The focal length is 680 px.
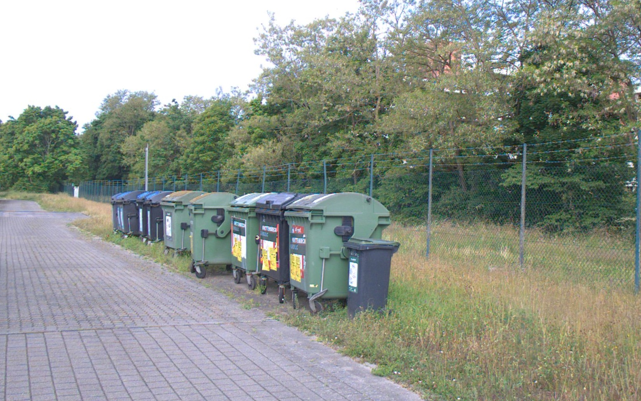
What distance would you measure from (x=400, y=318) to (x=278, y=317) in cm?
172

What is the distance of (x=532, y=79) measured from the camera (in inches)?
1012

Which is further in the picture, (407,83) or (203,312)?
(407,83)

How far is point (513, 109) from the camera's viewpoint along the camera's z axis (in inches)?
1159

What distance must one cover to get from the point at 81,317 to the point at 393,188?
3348cm

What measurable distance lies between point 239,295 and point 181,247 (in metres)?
4.97

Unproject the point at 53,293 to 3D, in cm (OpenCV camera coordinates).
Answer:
(-358, 119, 927)

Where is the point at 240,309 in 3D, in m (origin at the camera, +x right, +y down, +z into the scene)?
(-0.99, 1.30, 8.55)

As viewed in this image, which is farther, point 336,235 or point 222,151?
point 222,151

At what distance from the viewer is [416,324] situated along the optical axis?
22.0ft

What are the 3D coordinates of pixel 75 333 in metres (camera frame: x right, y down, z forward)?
(-2.43, 1.26, 6.88)

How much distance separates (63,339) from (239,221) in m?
4.83

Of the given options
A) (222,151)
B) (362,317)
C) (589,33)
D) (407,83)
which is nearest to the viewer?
(362,317)

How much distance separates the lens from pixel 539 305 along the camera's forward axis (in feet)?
25.4

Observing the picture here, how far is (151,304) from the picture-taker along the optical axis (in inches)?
343

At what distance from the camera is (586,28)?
82.4ft

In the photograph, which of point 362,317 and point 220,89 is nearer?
point 362,317

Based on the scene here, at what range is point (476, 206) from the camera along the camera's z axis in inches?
1263

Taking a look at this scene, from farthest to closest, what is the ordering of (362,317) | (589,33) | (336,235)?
1. (589,33)
2. (336,235)
3. (362,317)

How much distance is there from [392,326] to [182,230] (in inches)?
325

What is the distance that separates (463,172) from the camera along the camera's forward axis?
3723 centimetres

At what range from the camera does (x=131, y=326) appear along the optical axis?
7194mm

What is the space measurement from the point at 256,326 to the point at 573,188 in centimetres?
2413
